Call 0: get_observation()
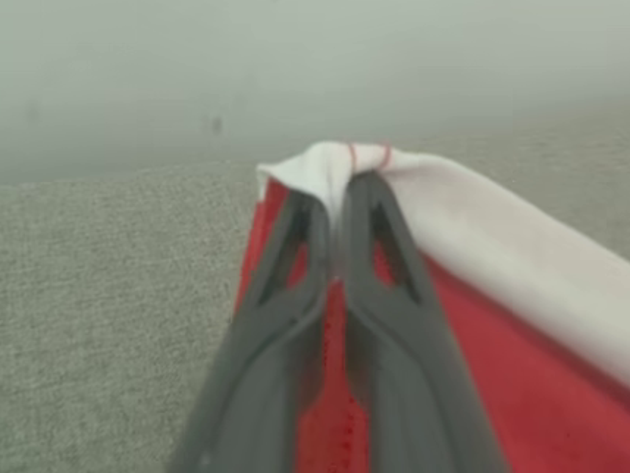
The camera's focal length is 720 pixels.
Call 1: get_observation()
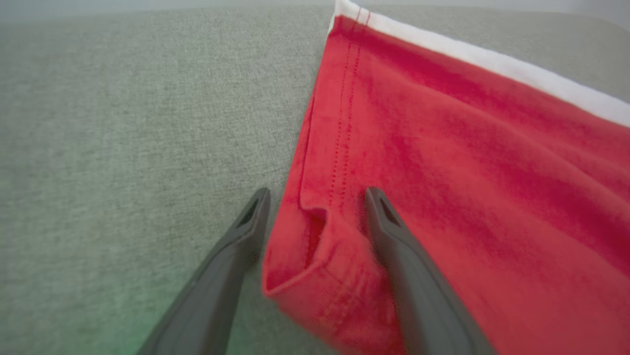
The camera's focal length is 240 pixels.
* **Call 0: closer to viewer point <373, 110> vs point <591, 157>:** point <591, 157>
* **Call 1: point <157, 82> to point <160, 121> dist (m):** 0.025
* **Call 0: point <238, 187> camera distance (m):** 0.219
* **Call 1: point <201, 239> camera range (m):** 0.094
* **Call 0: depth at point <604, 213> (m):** 0.236
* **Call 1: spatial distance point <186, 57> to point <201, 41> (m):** 0.015
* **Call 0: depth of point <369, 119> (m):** 0.430
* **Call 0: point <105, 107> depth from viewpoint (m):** 0.360
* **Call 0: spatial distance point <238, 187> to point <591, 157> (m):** 0.134
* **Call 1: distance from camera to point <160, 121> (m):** 0.113
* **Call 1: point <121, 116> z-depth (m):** 0.110
